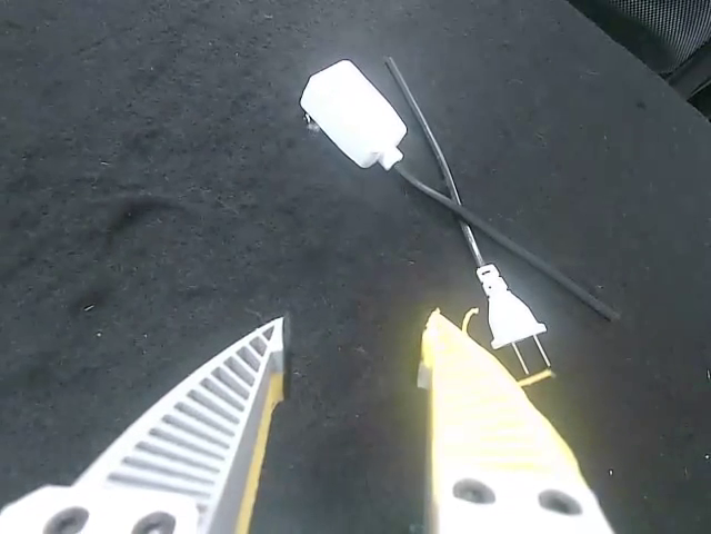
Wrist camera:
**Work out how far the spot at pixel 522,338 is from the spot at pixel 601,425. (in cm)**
Best guess: 5.0 centimeters.

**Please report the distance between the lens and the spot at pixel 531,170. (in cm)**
Looks like 30.0 centimeters.

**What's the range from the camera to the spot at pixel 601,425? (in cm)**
23.1 centimeters from the camera.

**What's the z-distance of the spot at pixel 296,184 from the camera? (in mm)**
That's 249 millimeters.

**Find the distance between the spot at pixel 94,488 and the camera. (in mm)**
76 millimeters.

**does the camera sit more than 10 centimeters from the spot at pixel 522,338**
yes

